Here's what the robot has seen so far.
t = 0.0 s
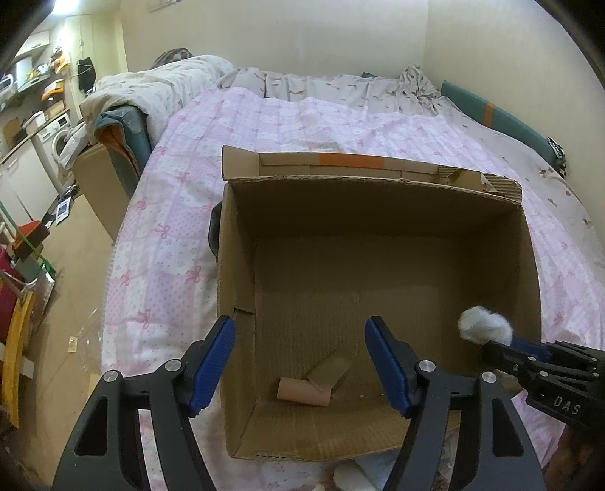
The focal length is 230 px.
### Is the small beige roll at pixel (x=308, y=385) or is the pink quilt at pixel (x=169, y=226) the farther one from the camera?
the pink quilt

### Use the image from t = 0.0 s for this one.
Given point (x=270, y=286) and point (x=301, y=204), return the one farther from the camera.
point (x=270, y=286)

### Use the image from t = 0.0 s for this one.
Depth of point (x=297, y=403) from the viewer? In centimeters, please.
approximately 19.1 cm

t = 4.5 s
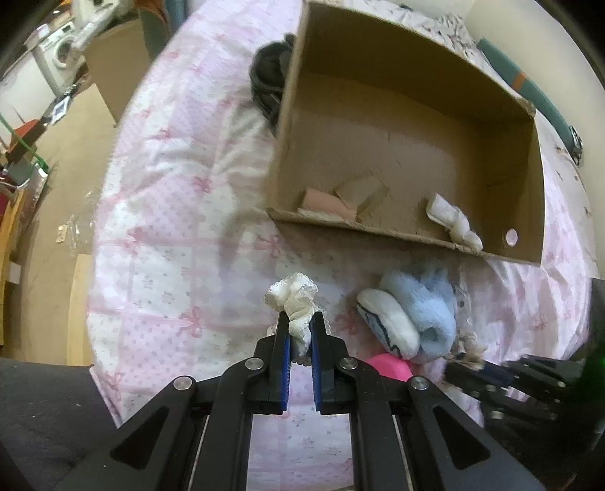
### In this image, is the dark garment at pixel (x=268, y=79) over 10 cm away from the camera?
yes

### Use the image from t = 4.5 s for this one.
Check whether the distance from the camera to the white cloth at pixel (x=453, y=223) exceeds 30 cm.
no

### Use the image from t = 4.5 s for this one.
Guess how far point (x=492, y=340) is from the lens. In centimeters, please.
approximately 18.9 cm

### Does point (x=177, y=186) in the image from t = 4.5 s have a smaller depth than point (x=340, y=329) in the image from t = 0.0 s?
yes

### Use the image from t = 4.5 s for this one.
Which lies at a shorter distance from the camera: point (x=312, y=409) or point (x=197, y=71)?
point (x=312, y=409)

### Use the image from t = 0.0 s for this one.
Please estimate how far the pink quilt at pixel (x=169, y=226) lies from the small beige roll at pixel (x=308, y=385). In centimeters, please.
approximately 27.8 cm

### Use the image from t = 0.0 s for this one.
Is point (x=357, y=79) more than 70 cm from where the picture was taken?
yes

